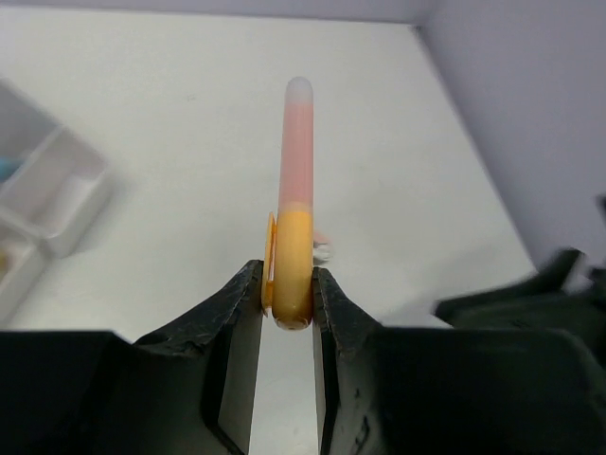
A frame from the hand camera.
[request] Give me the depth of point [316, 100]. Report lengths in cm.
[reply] 59.5 cm
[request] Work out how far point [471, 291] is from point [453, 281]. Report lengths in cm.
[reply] 4.0 cm
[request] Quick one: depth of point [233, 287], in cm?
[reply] 11.5 cm
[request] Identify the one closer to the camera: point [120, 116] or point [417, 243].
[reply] point [120, 116]
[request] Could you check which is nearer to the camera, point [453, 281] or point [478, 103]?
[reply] point [453, 281]
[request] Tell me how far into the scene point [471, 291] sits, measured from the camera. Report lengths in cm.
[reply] 60.2 cm
